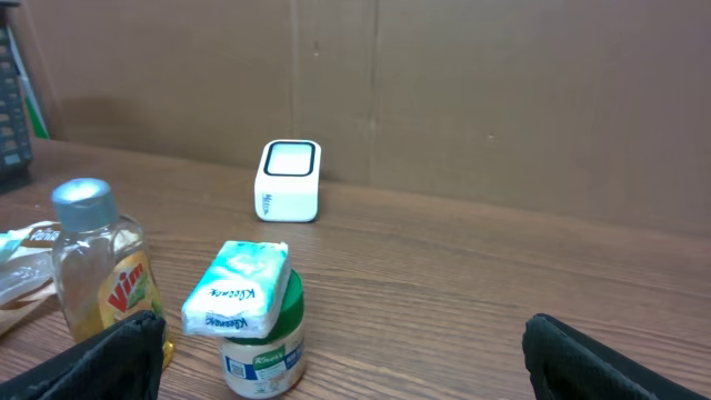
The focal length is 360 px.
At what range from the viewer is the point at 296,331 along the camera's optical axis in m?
0.262

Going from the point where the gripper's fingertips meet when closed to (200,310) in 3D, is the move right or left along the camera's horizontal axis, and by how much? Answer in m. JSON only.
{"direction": "left", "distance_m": 0.089}

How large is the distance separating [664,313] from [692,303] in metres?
0.048

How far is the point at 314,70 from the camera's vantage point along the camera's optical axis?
1.993 feet

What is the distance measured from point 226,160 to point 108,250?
0.528m

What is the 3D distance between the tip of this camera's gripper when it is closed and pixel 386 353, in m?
0.245

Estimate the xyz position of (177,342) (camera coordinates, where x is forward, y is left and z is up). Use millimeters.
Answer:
(320, 156, -129)

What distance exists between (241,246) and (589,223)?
0.537 m

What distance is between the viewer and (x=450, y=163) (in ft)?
1.979

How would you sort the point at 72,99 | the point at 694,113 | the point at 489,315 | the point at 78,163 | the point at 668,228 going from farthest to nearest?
1. the point at 72,99
2. the point at 78,163
3. the point at 668,228
4. the point at 694,113
5. the point at 489,315

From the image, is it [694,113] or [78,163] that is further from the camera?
[78,163]

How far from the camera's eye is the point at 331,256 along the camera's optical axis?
45.2cm

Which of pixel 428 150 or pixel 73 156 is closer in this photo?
pixel 428 150

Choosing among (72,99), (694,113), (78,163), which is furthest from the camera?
(72,99)

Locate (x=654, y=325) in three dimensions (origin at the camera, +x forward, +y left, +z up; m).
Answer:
(0.359, -0.305, -0.127)

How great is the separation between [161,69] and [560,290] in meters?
0.771

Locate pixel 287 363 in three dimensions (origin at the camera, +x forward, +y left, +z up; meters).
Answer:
(0.263, 0.048, -0.121)

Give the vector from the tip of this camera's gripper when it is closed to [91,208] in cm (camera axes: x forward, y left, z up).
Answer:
(12.9, 16.3, 2.9)

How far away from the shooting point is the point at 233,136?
71.3 cm

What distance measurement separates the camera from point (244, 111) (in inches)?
26.89

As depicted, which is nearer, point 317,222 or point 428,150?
point 317,222

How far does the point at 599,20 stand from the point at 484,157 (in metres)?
0.230

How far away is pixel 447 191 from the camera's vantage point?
24.58 inches

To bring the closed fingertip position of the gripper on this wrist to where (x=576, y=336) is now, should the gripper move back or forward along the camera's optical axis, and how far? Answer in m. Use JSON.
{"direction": "back", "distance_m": 0.017}

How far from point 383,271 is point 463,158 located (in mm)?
269

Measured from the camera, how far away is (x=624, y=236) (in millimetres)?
524

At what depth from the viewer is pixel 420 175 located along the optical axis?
62.7 cm
